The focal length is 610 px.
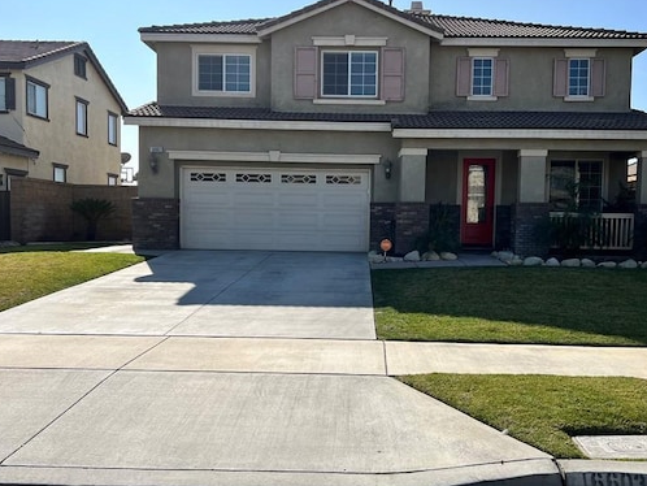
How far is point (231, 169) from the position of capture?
17435mm

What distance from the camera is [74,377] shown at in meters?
6.37

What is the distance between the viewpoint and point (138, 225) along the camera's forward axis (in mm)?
17488

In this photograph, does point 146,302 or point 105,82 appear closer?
point 146,302

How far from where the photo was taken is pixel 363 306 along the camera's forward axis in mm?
10247

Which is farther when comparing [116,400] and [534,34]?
[534,34]

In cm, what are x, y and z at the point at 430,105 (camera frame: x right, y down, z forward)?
(318, -405, 1791)

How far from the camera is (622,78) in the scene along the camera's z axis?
58.0 feet

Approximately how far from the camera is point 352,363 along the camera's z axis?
691 centimetres

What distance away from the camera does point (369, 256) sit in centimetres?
1569

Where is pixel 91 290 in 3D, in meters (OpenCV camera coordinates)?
(-4.30, 0.88, 11.55)

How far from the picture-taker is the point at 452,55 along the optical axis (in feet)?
59.0

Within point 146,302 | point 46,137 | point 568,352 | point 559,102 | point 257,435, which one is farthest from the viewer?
point 46,137

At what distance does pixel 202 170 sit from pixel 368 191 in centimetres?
476

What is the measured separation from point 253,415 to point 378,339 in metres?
3.03

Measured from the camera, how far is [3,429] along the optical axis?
16.8ft

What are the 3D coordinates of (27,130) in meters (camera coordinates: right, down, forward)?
(-11.22, -4.27, 23.84)

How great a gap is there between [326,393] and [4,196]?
59.7 ft

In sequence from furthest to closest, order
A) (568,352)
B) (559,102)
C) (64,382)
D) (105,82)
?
(105,82) → (559,102) → (568,352) → (64,382)

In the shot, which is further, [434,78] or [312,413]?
[434,78]

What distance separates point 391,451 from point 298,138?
13.2 metres

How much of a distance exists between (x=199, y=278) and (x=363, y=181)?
624 cm

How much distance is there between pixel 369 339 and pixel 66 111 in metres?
23.4
